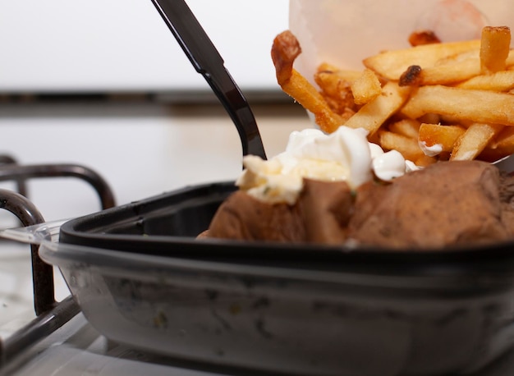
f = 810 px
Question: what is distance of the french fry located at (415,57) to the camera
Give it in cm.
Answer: 34.0 centimetres

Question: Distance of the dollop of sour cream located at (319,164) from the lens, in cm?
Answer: 27.3 centimetres

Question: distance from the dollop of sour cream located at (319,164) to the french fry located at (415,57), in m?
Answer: 0.094 metres

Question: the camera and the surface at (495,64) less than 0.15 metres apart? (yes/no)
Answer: no

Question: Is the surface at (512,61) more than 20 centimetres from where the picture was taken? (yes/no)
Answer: yes

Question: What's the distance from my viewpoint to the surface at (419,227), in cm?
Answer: 24.2 centimetres

